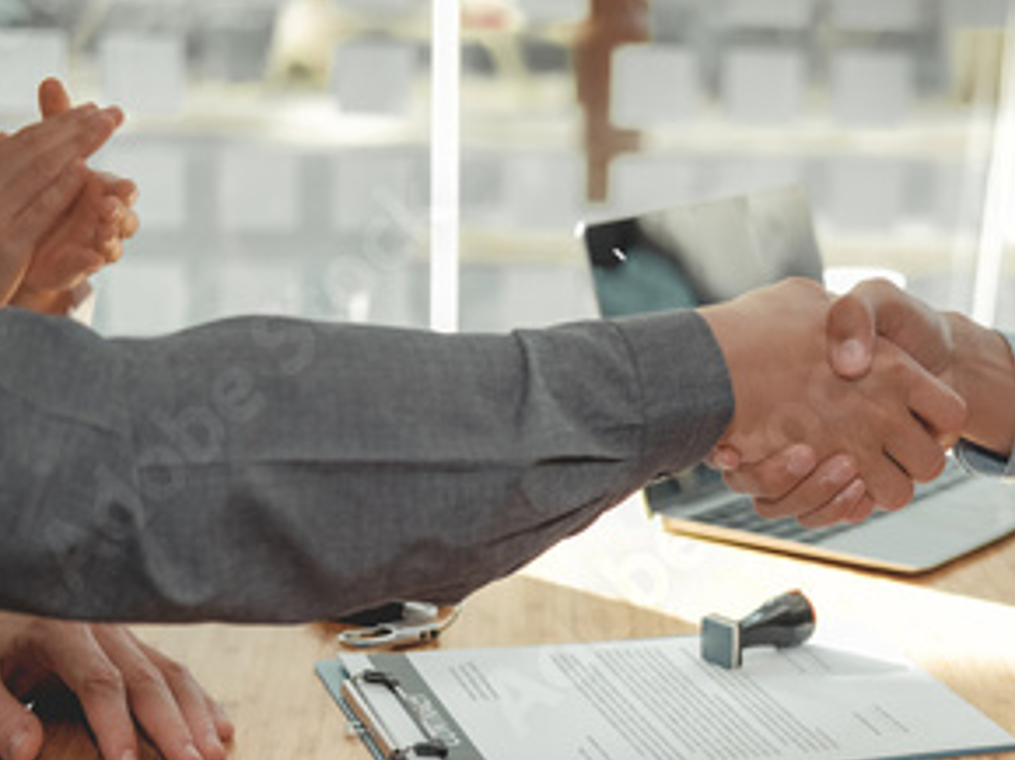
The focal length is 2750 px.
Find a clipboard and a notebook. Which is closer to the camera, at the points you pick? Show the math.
Clipboard: pixel (638, 716), depth ≈ 121.0 cm
Notebook: pixel (740, 267), depth ≈ 165.3 cm
Compare the depths: 121.0 < 165.3
Closer to the camera: clipboard
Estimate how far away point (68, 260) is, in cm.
147.5
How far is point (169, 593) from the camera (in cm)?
102.8
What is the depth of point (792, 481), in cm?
135.7
